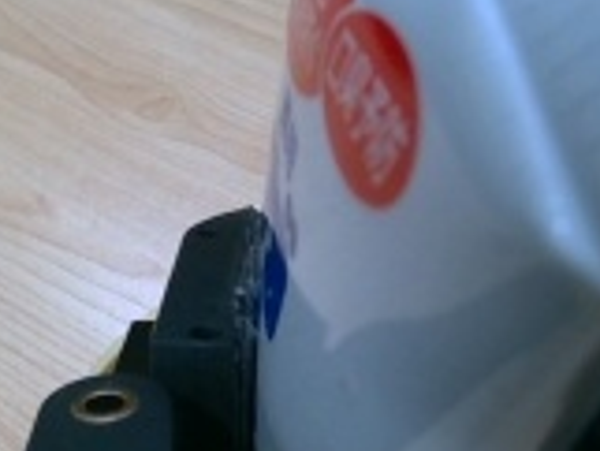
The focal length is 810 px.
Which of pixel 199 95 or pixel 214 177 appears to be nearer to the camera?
pixel 214 177

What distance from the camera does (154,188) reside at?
28.3 cm

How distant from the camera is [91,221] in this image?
0.896ft

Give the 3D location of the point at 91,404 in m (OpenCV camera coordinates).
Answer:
(-0.020, 0.017, 0.076)

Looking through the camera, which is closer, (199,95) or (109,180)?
(109,180)

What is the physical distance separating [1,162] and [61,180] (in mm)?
24

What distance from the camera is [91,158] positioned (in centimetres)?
29.0

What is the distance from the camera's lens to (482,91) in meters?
0.053

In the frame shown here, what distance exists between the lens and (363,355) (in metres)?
0.065

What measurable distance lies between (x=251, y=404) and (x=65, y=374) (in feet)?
0.563

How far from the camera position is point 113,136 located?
0.975 feet

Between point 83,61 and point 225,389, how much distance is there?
0.263 meters

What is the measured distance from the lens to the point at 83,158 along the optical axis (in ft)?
0.952

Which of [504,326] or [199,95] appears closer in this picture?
[504,326]

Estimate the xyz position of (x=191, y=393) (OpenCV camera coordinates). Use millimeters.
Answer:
(-11, 17, 82)

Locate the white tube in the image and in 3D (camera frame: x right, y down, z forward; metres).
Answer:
[471,180], at (0.011, -0.003, 0.053)

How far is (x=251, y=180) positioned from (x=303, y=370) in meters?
0.217

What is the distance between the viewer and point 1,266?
262 millimetres
